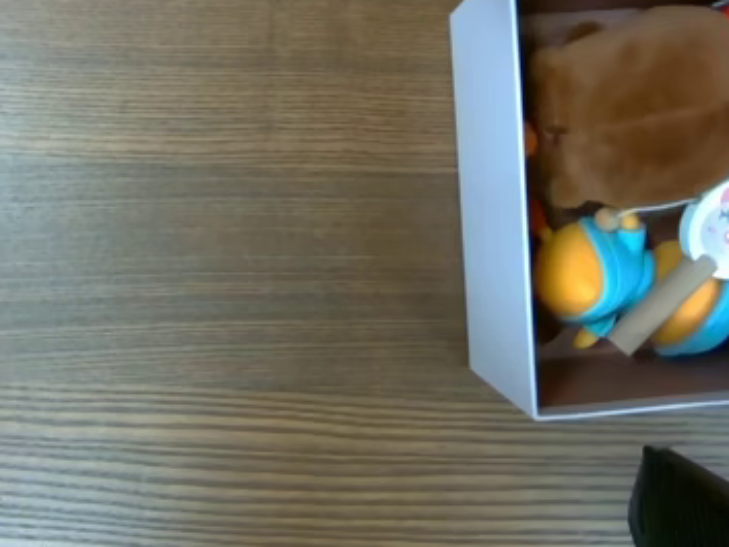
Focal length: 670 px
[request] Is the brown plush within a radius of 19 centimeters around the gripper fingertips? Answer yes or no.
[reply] No.
